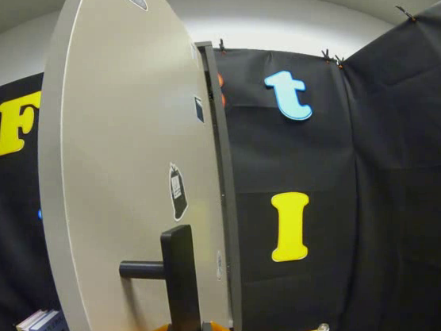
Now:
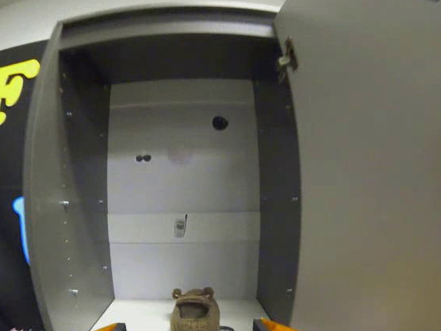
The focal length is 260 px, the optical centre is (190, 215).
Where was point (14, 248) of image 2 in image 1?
[41, 249]
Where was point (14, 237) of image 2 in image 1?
[40, 241]
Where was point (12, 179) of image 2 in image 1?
[35, 195]
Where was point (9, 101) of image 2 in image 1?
[25, 129]
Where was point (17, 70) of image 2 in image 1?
[28, 101]
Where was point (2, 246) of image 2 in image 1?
[32, 247]
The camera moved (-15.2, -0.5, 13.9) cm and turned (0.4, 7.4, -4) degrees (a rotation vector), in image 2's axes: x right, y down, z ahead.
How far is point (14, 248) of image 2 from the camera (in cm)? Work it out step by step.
In image 1: (41, 249)
Lens distortion: too large to triangulate
Depth ≈ 61.1 cm
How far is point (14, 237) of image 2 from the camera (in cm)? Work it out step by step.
In image 1: (40, 241)
Lens distortion: too large to triangulate
Depth ≈ 61.1 cm
